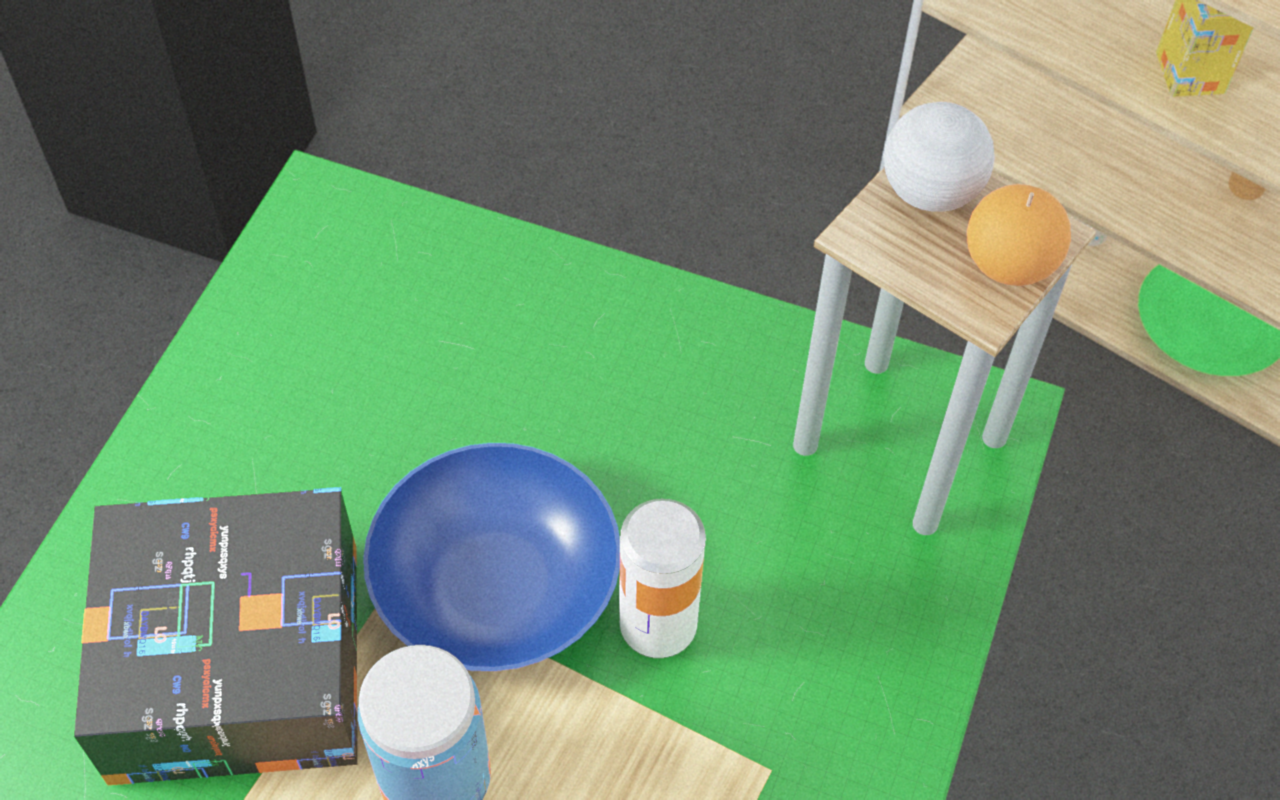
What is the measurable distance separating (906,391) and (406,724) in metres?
0.49

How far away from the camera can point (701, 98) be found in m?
2.67

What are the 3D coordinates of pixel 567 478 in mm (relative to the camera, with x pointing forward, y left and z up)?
(1207, 51, -55)

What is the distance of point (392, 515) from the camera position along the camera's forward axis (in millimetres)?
1191

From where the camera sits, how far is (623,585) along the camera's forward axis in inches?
43.79

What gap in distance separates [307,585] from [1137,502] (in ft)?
4.83

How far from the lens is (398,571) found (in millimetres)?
1185

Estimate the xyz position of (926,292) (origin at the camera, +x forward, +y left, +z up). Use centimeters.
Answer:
(103.9, -17.3, 6.5)

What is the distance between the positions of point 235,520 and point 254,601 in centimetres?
6.2

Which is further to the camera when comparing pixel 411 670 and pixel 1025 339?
pixel 1025 339

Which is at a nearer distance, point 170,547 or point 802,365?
point 170,547

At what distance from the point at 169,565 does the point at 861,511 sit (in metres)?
0.48

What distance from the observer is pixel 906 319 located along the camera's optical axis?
2442 mm

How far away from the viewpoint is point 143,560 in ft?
3.64

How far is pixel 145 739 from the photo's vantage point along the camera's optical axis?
41.71 inches

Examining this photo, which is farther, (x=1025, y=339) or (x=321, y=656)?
(x=1025, y=339)

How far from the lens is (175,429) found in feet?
4.15

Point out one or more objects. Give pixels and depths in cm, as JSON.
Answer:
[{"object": "box", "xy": [219, 637], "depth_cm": 108.2}, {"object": "ball", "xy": [939, 156], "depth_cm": 102.1}]
